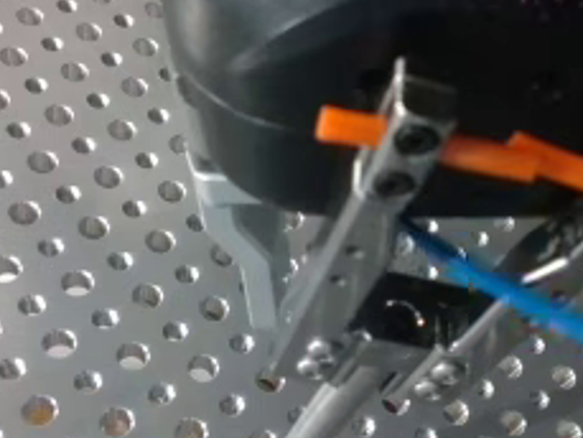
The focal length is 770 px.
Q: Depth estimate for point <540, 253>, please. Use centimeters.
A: 9 centimeters
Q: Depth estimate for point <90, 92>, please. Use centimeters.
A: 27 centimeters
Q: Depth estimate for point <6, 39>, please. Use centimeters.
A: 28 centimeters
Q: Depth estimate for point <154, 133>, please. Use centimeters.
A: 27 centimeters
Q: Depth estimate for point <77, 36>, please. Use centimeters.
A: 29 centimeters
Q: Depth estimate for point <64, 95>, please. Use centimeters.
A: 27 centimeters
